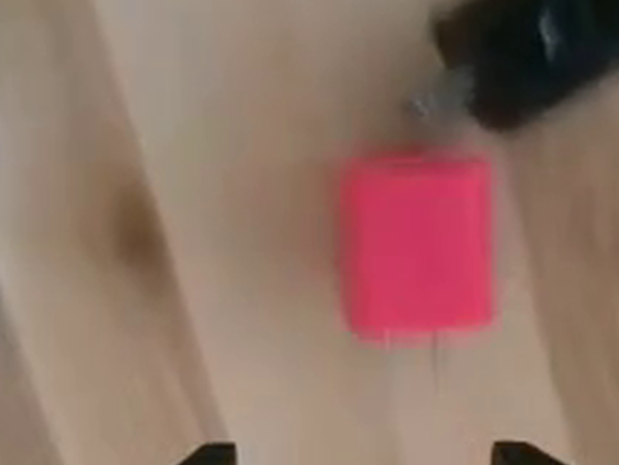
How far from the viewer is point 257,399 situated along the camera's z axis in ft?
0.798

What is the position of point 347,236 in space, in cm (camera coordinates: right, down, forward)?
(0.8, 0.1, 21.2)

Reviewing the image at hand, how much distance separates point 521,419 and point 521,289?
3.7cm

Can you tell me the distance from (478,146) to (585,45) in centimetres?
4.1

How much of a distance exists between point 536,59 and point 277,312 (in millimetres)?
87

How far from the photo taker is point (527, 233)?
0.245m

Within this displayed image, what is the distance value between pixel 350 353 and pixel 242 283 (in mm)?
34

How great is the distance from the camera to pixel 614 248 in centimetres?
24.9

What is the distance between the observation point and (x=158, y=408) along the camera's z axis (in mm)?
241

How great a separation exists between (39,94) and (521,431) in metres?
0.152

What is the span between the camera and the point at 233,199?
0.769 ft

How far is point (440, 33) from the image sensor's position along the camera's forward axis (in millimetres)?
221

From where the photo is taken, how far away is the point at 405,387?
248mm

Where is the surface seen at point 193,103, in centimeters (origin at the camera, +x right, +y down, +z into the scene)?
(-2.8, -3.0, 22.9)

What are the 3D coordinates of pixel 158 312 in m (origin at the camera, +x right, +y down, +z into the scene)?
(-0.038, 0.021, 0.237)

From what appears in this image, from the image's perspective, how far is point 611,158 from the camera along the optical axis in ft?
0.802

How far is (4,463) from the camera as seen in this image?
9.35 inches

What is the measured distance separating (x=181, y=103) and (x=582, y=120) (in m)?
0.100
